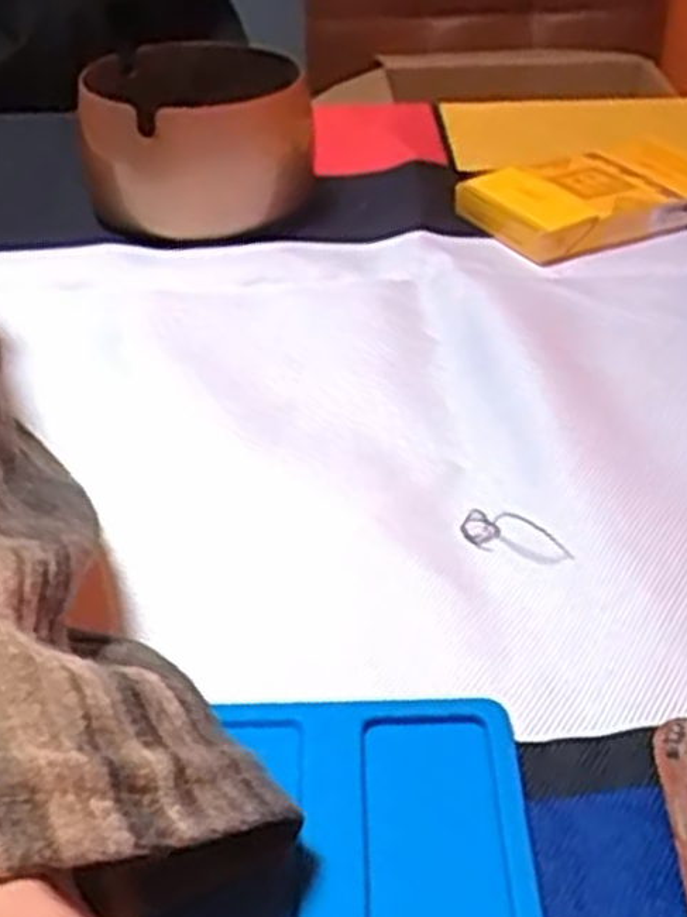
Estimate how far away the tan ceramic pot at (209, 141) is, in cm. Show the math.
Endpoints: (80, 141), (313, 141)
True span ≈ 9.0 cm
Span in pixels = 313 - 80 = 233 px
Focal length ≈ 1140 px
Distance = focal length · true span / span in pixels = 1140 · 9.0 / 233 = 44.0 cm
